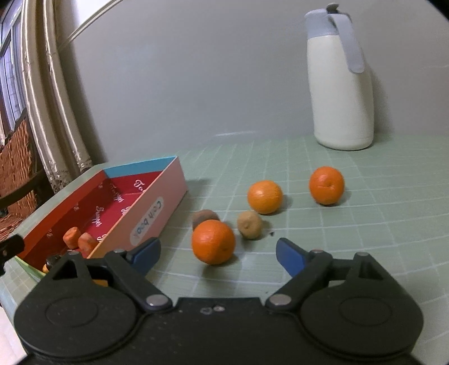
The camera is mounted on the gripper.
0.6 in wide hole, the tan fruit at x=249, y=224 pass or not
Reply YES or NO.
NO
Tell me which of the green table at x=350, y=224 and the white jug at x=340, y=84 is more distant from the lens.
the white jug
